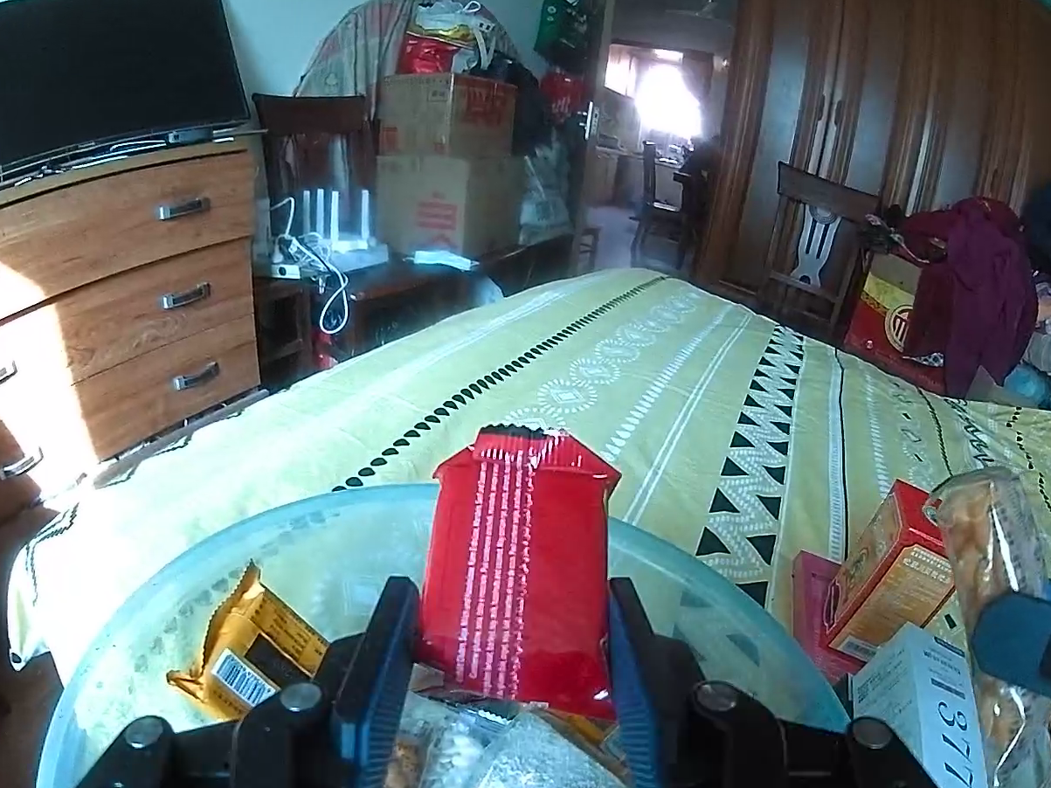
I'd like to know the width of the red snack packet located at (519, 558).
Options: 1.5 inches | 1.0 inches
1.5 inches
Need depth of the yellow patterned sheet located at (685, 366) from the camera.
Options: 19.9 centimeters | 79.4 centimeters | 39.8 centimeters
79.4 centimeters
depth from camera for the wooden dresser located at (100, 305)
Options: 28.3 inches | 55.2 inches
28.3 inches
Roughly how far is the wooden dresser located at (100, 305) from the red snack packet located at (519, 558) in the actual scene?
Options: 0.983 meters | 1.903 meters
0.983 meters
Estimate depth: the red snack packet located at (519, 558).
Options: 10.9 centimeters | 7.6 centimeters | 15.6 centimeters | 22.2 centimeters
10.9 centimeters
